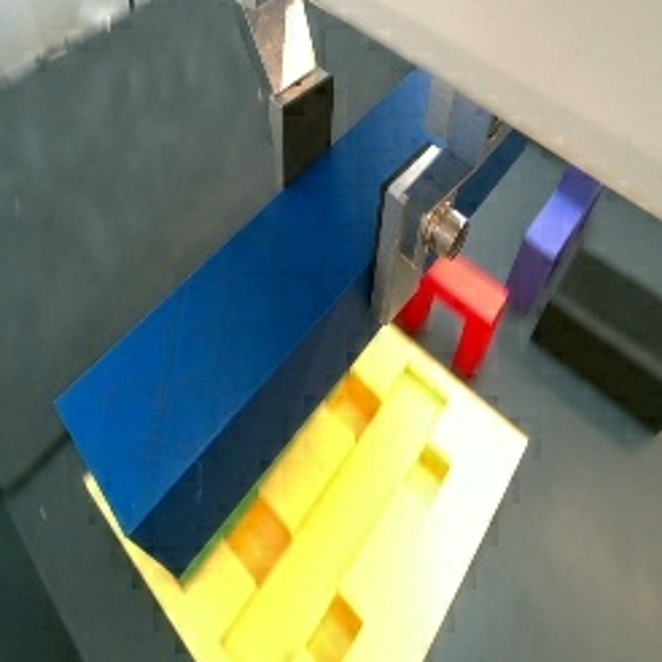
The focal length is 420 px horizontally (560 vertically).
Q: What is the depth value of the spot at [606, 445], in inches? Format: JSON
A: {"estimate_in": 14.5}
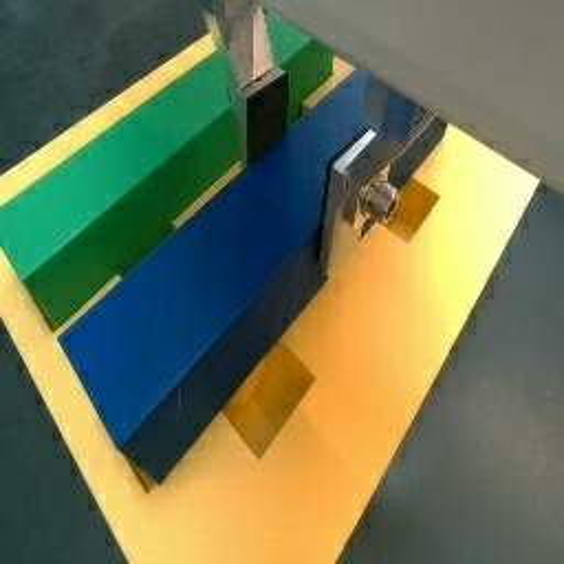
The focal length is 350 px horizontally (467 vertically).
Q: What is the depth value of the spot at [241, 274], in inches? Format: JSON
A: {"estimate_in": 4.5}
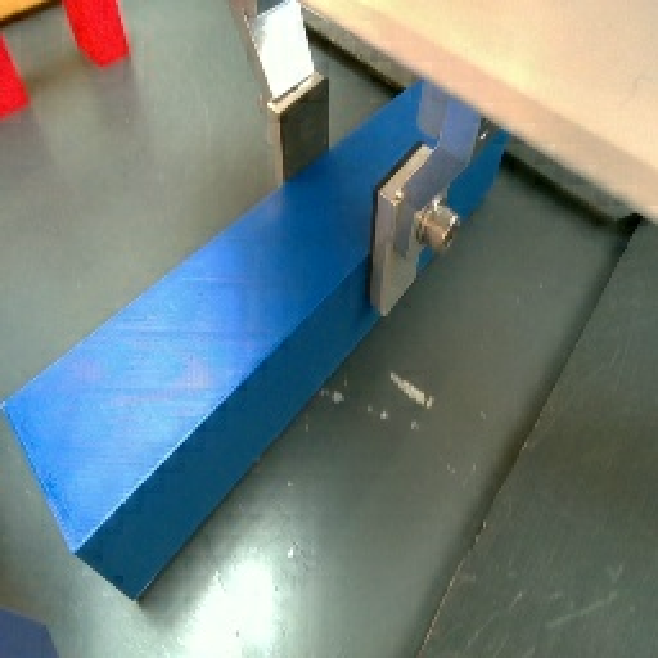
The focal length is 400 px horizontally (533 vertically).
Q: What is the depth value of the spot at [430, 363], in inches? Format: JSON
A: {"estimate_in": 6.1}
